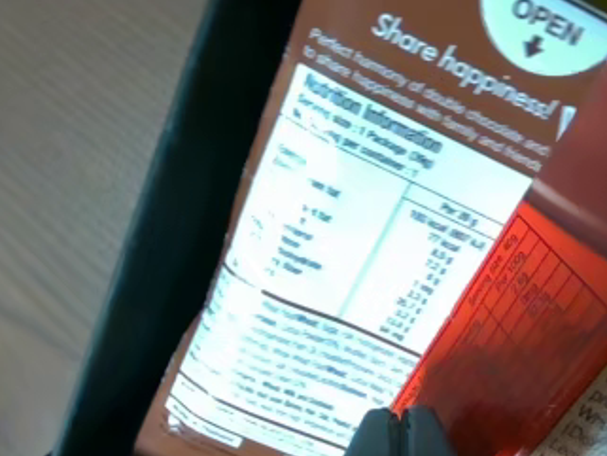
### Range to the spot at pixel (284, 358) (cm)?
13 centimetres

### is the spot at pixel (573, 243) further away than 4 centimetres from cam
Yes

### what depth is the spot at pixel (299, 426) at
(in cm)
14 centimetres

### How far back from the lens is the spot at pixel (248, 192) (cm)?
12 centimetres

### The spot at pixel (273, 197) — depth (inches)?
5 inches

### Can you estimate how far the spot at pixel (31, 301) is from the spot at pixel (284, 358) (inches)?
7 inches

